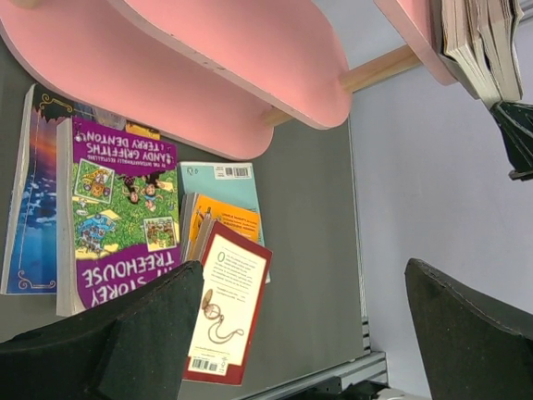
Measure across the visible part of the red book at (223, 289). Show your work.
True size: about 19.4 cm
Endpoints: (203, 380), (237, 233)
Size in the image = sqrt((237 - 203)^2 + (380 - 233)^2) = 151 px
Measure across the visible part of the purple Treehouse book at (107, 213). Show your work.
True size: about 12.6 cm
Endpoints: (66, 215), (178, 210)
Size in the image = sqrt((178 - 66)^2 + (215 - 210)^2) = 112 px
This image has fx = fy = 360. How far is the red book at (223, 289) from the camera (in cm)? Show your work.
Depth = focal length * true size / size in the image = 360 * 19.4 / 151 = 46.3 cm
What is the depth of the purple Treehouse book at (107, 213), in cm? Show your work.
Depth = focal length * true size / size in the image = 360 * 12.6 / 112 = 40.5 cm
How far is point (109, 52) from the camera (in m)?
0.434
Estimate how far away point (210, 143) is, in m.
0.536
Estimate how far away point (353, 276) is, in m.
0.855
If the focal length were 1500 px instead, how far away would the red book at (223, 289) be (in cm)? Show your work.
Depth = focal length * true size / size in the image = 1500 * 19.4 / 151 = 192.7 cm
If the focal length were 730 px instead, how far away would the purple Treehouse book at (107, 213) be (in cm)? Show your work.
Depth = focal length * true size / size in the image = 730 * 12.6 / 112 = 82.1 cm
